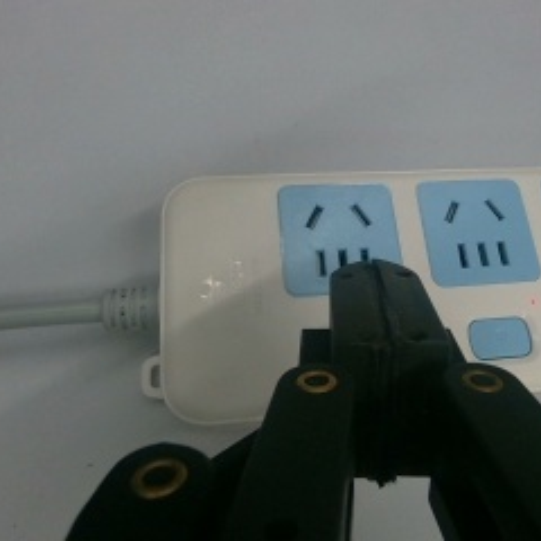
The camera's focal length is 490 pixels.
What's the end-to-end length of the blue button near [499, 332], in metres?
0.018m
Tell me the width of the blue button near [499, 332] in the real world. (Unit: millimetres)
11mm
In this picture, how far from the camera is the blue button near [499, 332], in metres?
0.138m
